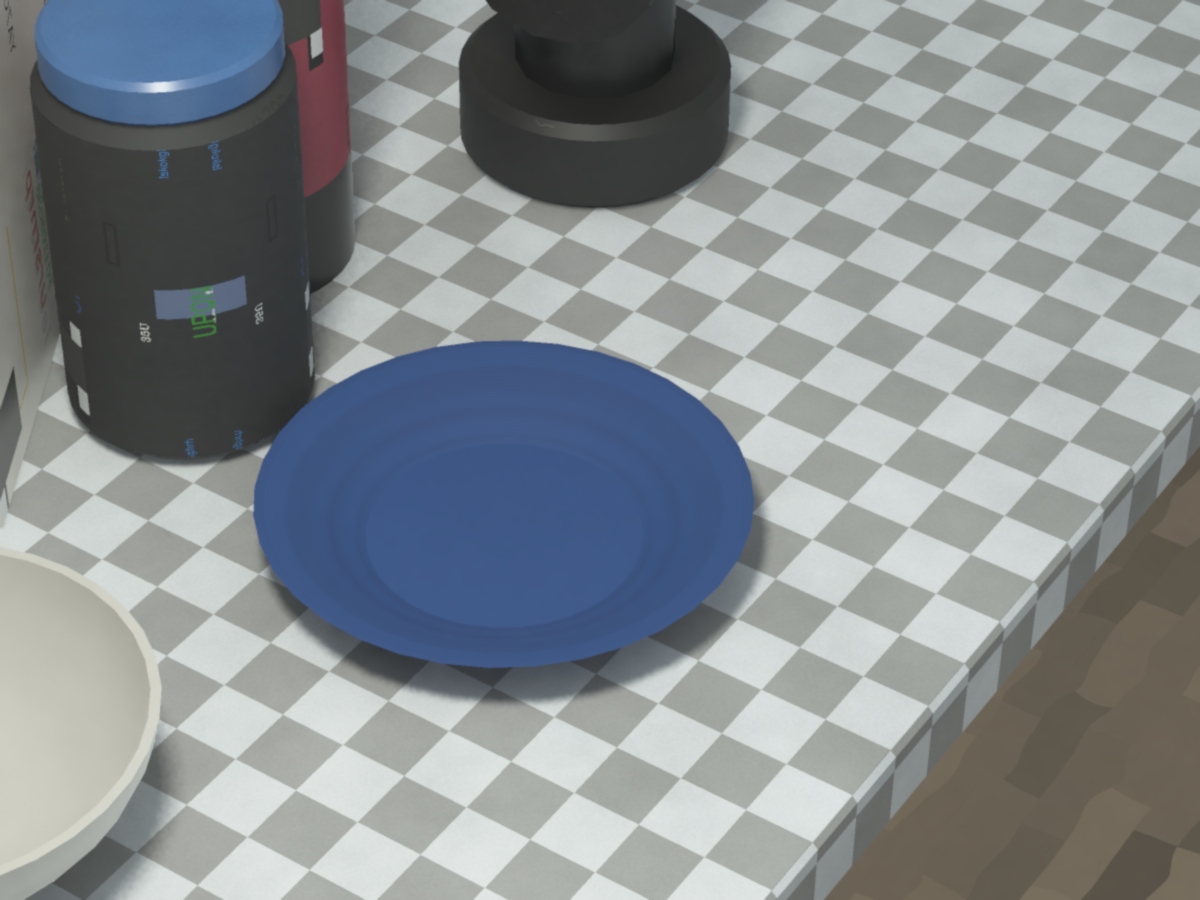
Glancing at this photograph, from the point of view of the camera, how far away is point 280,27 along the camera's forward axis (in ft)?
3.12

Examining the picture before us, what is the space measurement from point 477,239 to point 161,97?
0.667ft

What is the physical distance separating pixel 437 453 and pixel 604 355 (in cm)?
6.3

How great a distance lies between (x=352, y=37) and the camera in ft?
3.96

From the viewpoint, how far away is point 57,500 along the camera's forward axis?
1.00 m

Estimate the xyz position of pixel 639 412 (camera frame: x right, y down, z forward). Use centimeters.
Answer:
(1.2, -1.2, 101.4)

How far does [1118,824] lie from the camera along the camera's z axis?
2.19 metres

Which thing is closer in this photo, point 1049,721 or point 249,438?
point 249,438

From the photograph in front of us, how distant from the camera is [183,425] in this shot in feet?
3.28

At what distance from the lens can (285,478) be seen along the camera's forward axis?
3.228 ft

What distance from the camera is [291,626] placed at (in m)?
0.96

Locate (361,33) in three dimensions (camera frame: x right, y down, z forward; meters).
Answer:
(-0.090, -0.157, 1.208)

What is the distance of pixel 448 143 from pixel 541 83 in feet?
0.17

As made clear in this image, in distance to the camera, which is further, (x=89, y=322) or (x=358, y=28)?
(x=358, y=28)

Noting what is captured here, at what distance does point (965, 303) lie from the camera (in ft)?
3.55

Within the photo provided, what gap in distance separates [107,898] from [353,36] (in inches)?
17.12

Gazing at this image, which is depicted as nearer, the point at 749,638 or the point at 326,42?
the point at 749,638
